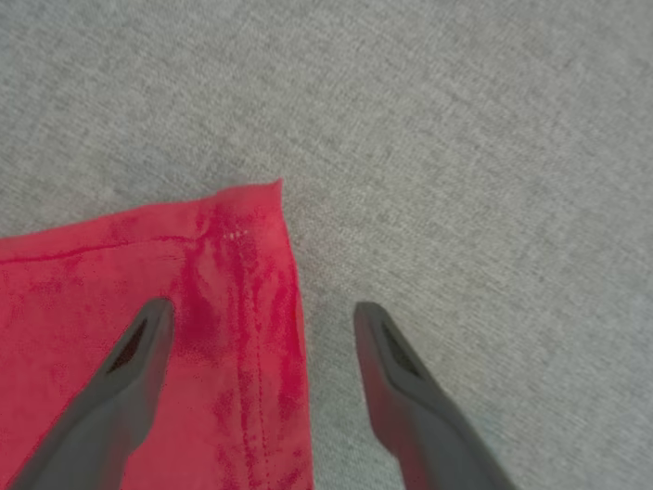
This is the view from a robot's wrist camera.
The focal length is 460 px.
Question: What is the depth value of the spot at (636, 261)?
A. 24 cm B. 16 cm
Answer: B.

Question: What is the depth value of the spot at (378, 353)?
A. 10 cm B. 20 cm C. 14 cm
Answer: A.

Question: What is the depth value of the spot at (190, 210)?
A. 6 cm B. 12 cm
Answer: B.

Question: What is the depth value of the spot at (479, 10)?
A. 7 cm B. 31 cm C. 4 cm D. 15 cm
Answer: D.

